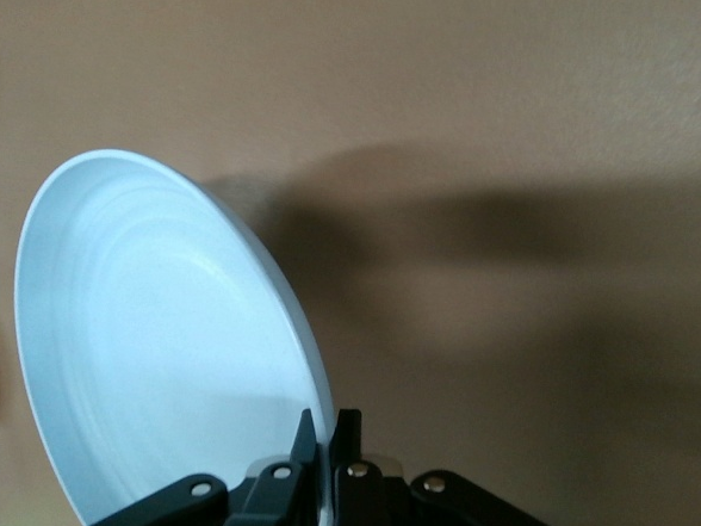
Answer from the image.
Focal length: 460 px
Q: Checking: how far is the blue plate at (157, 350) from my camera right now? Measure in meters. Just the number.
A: 0.211
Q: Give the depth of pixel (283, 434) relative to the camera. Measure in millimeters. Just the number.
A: 182
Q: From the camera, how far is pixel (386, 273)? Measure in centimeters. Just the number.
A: 21.6
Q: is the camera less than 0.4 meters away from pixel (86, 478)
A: Yes.
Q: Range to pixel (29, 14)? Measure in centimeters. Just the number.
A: 33.0
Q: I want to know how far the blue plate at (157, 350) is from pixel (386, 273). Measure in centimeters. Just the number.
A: 11.0
